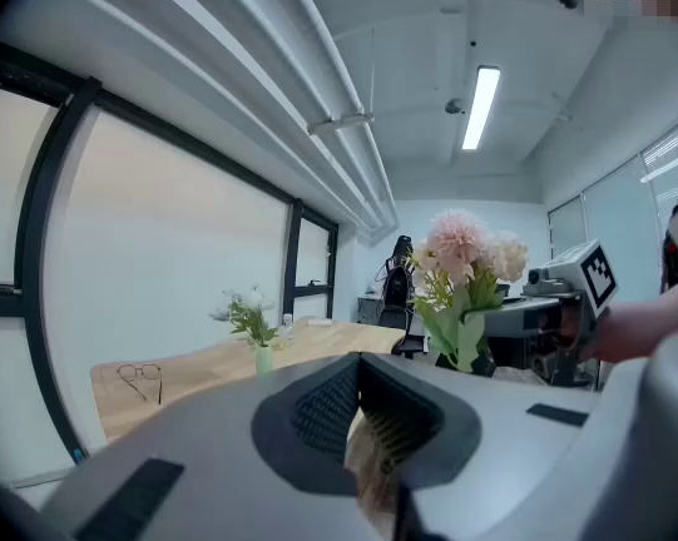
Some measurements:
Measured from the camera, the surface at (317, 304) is 2.31 m away.
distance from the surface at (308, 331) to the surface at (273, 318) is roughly 0.65 m
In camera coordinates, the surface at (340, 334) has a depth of 1.11 m.
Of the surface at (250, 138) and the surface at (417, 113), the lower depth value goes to the surface at (250, 138).
